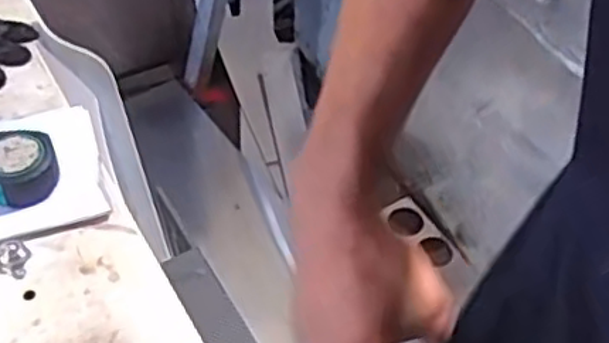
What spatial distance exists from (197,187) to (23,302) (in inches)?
46.48

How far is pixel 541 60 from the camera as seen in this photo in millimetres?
1503

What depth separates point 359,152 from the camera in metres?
0.42

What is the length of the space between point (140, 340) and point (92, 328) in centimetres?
4.4

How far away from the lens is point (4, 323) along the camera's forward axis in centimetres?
68.5

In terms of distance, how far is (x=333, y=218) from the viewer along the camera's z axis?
0.41m

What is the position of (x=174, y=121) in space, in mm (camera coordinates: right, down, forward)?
(-341, -131, 2107)

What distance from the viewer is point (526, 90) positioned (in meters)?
1.52

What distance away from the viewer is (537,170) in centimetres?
171.7

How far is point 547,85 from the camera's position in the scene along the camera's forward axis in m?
1.52

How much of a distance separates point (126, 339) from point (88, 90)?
15.58 inches

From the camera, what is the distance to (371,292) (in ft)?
1.32

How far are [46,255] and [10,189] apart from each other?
7.5cm

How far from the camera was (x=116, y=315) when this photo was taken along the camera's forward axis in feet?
2.30

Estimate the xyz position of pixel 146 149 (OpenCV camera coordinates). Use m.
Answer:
(-0.389, -0.053, 1.973)

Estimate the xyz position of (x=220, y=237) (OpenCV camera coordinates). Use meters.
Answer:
(-0.192, 0.149, 1.816)
